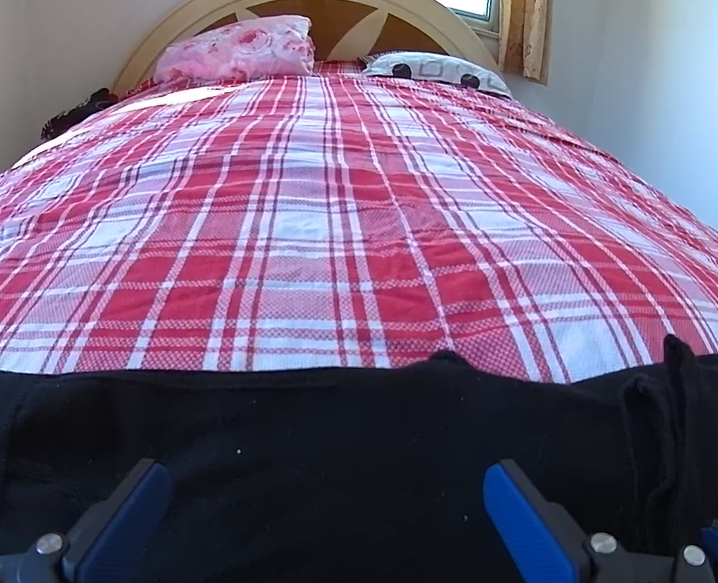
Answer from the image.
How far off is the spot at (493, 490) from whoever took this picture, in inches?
3.7 inches.

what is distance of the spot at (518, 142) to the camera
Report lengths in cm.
64.7 centimeters.

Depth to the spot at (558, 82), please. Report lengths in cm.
163.8 centimeters.

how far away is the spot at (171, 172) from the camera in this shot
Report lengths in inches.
14.4 inches.

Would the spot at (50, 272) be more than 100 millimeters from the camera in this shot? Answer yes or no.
Yes.

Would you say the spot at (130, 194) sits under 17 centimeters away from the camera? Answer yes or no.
No.

